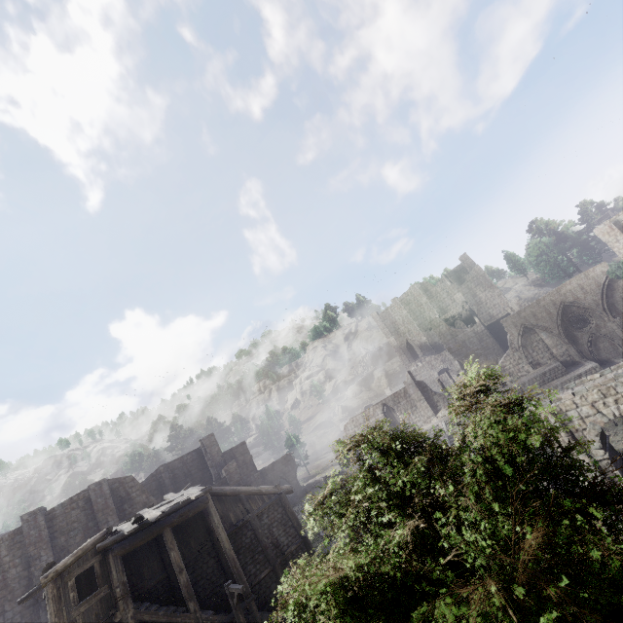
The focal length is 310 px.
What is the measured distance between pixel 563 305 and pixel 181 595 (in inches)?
1491

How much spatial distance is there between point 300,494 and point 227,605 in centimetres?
3059

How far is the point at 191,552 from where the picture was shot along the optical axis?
55.5 ft

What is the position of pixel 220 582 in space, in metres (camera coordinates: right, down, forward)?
(-4.92, 14.66, 16.84)

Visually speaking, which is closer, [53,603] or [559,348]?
[53,603]

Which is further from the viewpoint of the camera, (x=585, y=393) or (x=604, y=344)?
(x=604, y=344)

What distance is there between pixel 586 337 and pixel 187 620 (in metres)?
37.6

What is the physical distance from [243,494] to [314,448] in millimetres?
56251

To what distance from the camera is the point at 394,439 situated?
7.80 m

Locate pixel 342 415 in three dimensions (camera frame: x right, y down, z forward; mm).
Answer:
(7777, 26292, 79000)

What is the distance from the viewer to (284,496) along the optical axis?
20938mm

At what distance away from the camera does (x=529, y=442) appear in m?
4.34

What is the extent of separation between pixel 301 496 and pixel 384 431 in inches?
1701

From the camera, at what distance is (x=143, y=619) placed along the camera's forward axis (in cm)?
1321

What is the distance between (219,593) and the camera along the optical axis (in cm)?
1656

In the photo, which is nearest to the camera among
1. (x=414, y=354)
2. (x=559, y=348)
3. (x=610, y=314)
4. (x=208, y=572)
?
(x=208, y=572)

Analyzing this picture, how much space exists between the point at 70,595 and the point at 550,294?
40.8m

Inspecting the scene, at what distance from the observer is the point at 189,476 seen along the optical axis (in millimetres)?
36906

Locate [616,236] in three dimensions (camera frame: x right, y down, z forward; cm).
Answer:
(2683, -663, 2739)

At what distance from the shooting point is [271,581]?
17.9 m

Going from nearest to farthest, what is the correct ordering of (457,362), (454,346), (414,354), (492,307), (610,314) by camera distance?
1. (610,314)
2. (457,362)
3. (454,346)
4. (492,307)
5. (414,354)

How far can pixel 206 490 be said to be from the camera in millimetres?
16922

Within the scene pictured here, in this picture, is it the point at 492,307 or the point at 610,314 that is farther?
the point at 492,307
